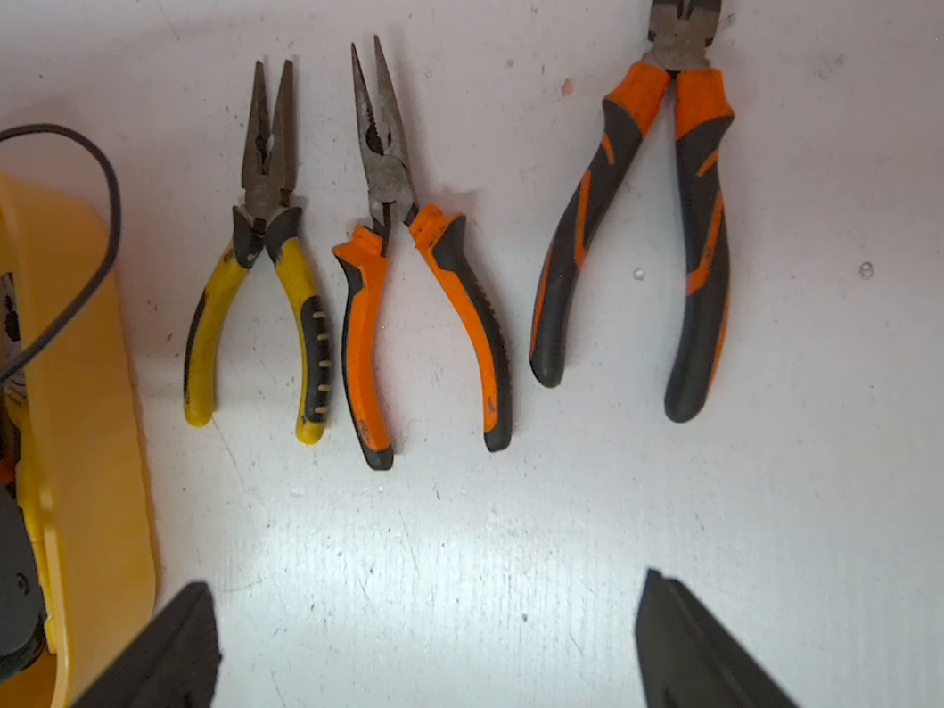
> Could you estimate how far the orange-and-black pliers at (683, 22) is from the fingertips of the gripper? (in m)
0.211 meters
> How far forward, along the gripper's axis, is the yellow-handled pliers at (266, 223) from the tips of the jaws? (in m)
0.193 meters
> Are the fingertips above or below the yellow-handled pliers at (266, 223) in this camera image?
Below
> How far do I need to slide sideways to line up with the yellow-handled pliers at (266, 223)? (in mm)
Left by 84 millimeters
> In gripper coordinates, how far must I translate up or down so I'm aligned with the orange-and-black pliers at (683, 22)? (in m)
Up by 0.066 meters
